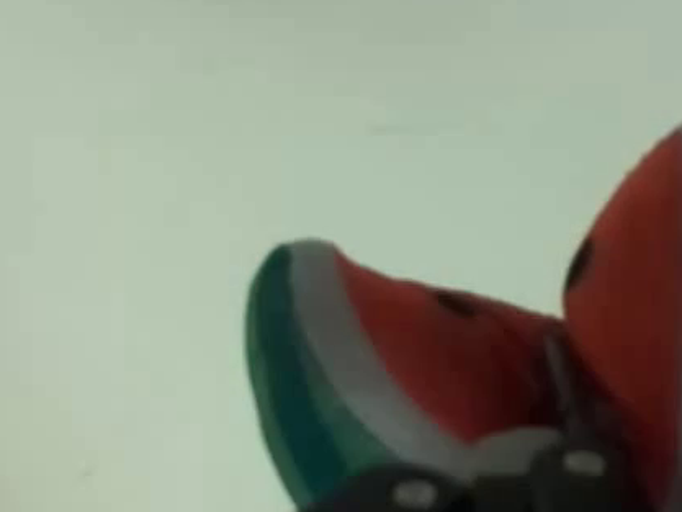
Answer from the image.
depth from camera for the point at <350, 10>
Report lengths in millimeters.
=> Maybe 366 mm.
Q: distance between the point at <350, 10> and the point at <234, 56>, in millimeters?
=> roughly 43 mm
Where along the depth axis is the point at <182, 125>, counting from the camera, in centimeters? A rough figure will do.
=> It's roughly 34 cm from the lens.
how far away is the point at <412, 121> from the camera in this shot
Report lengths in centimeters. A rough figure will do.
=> Looks like 40 cm.
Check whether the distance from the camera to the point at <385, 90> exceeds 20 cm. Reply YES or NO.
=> YES.
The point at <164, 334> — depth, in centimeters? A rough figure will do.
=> About 37 cm.
